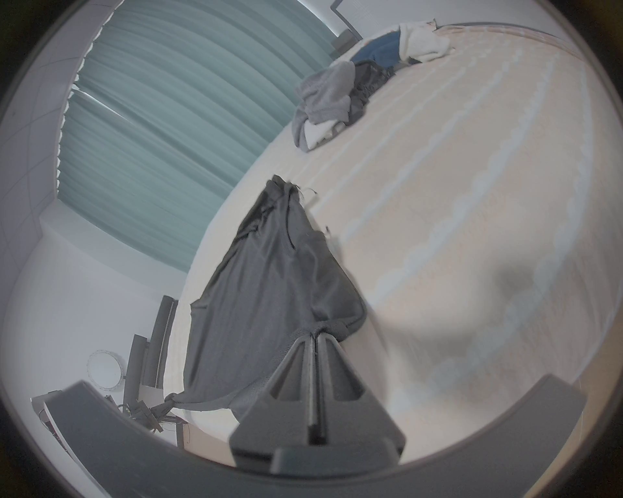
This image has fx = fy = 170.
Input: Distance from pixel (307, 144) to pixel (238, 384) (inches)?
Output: 18.7 in
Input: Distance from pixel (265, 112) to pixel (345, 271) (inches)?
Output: 63.3 in
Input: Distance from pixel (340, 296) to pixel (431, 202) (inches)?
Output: 4.4 in
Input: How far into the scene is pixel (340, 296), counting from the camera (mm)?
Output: 128 mm
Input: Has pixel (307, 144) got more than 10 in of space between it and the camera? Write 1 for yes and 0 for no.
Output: 1
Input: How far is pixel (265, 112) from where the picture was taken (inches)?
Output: 45.4 in
